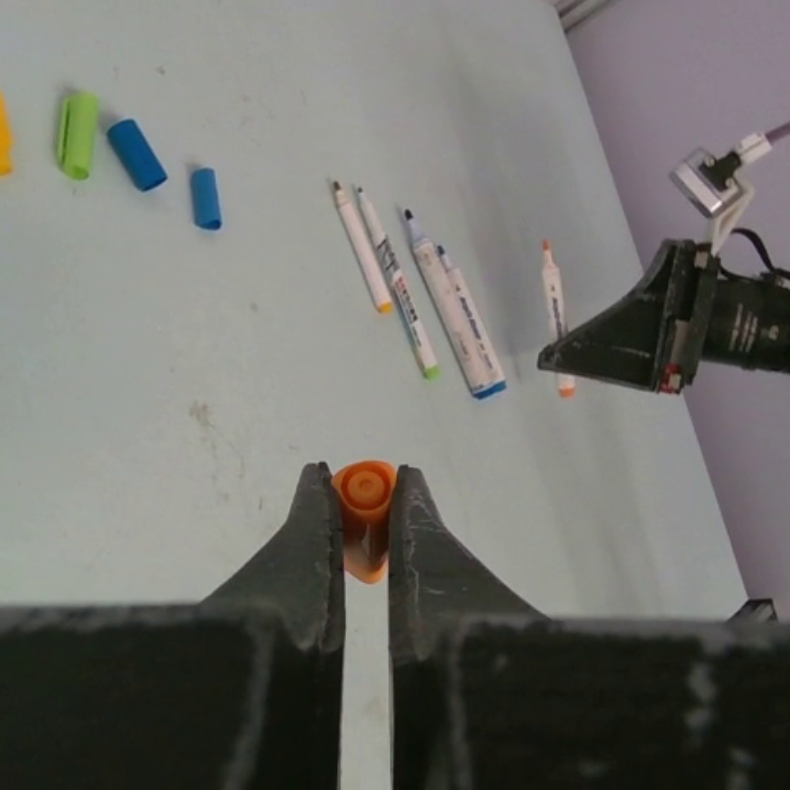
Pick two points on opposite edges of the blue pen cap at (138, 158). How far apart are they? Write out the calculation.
True size ≈ 3.4 cm
Edge pixels: (116, 122), (155, 186)
Size in pixels = √((155 - 116)² + (186 - 122)²) = 75 px
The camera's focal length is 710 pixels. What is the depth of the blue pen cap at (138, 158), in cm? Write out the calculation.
Distance from the camera = focal length · true size / size in pixels = 710 · 3.4 / 75 = 32.2 cm
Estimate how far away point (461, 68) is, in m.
0.613
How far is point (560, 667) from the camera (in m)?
0.033
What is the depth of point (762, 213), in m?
0.746
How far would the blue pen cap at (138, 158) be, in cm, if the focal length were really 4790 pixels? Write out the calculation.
Distance from the camera = focal length · true size / size in pixels = 4790 · 3.4 / 75 = 217.1 cm
